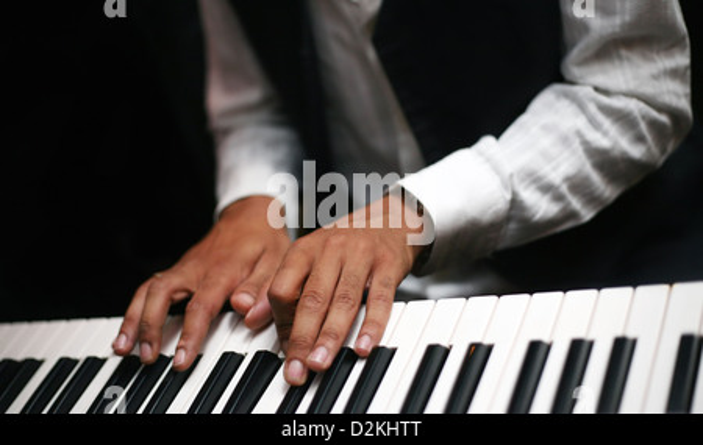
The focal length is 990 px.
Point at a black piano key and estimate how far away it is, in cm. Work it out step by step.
Location: (572, 377)
Endpoints: (560, 412), (583, 339)
Span in pixels = √((583 − 560)² + (412 − 339)²) = 77 px
Physical span ≈ 4.6 cm
Distance from the camera = focal length × physical span ÷ span in pixels = 990 × 4.6 ÷ 77 = 59.1 cm
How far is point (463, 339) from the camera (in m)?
0.64
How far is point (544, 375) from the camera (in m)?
0.60
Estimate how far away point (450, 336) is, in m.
0.65
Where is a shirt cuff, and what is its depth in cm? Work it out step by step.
Location: (463, 203)
Endpoints: (446, 266), (483, 138)
Span in pixels = √((483 − 446)² + (266 − 138)²) = 133 px
Physical span ≈ 10.4 cm
Distance from the camera = focal length × physical span ÷ span in pixels = 990 × 10.4 ÷ 133 = 77.4 cm
